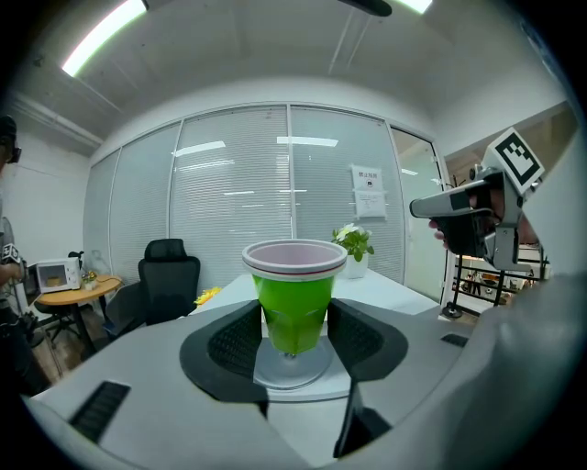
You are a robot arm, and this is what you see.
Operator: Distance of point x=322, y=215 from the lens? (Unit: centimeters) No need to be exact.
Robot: 112
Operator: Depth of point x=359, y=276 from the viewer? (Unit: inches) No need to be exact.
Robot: 14
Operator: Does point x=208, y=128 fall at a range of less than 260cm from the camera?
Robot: Yes
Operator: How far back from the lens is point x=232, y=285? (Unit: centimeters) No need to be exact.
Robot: 36
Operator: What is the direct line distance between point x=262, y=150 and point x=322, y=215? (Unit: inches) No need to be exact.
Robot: 30
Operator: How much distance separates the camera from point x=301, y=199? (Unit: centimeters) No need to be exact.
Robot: 110
